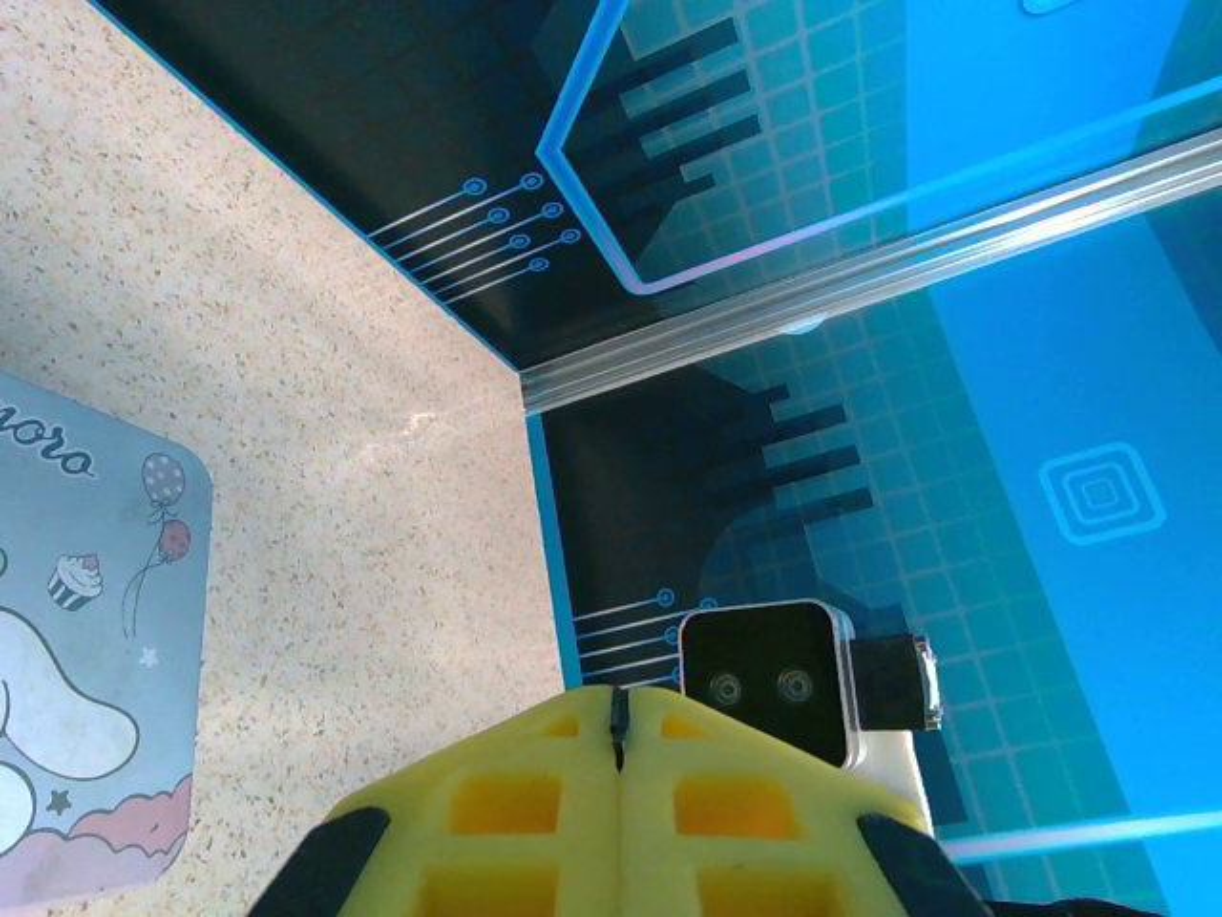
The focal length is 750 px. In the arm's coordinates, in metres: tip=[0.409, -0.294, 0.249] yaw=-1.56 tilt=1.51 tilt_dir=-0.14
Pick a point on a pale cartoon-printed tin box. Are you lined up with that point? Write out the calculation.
Pale cartoon-printed tin box: pixel (104, 501)
Where the gripper would land, going straight down: left of the image
Gap right in the image ≈ -0.008 m, ignoring height (the point only appears right of the landing spot because of the viewpoint)
Gap up in the image ≈ 0.106 m
Image right, in the arm's axes = (cos(yaw), sin(yaw)) = (cos(-1.56), sin(-1.56)) = (0.011, -1.000)
Image up, in the arm's axes = (-sin(yaw), cos(yaw)) = (1.000, 0.011)
Move = gap right × image right + gap up × image up = -0.008 × (0.011, -1.000) + 0.106 × (1.000, 0.011) = (0.106, 0.009) m
New position = tip + move = (0.409, -0.294) + (0.106, 0.009) = (0.515, -0.285) m
Length of the move = √(0.106² + 0.009²) = 0.106 m
Lined up (within 0.02 m)? 0.106 ≥ 0.02, so no
